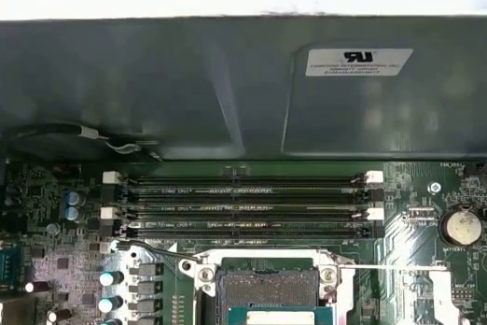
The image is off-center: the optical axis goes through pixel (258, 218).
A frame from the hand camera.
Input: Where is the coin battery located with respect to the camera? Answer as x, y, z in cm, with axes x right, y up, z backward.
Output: [11.5, -0.5, -21.1]
